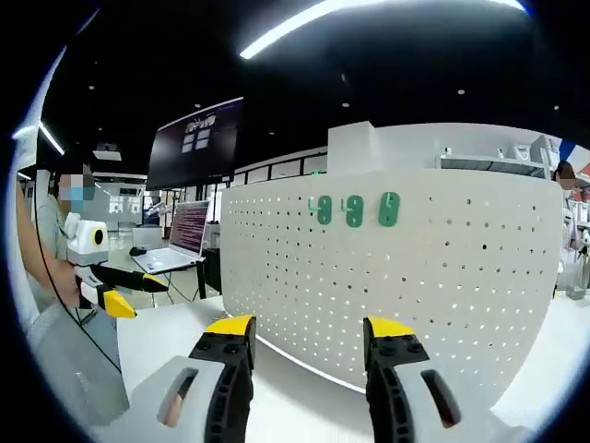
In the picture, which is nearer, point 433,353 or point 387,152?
point 433,353

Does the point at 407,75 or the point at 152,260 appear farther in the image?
the point at 407,75

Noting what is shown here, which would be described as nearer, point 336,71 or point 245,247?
point 245,247

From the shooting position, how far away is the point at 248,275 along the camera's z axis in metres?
0.428

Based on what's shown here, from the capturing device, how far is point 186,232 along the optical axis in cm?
76.9

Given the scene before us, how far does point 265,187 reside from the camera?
0.386m

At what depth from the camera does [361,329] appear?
258 mm

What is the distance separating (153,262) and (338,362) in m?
0.719

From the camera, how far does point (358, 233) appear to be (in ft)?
0.868

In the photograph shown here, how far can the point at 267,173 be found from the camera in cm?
455.4

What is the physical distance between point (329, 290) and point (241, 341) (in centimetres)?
23.7

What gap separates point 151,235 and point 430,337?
166.14 inches

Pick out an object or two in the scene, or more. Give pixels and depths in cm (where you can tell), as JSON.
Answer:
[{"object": "person", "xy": [55, 305]}, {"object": "dark screen", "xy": [198, 144], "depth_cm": 65.7}, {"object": "white perforated mounting plate", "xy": [397, 278], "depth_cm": 22.9}, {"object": "laptop", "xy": [174, 250], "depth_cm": 79.5}]

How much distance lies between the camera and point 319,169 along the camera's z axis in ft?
12.633

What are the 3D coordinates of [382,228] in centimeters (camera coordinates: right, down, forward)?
(10.0, 0.2, 24.3)

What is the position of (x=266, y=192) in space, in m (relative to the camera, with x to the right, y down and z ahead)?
(-0.079, -0.069, 0.384)

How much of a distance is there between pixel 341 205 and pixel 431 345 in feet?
0.807

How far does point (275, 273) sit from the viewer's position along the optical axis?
1.220 feet
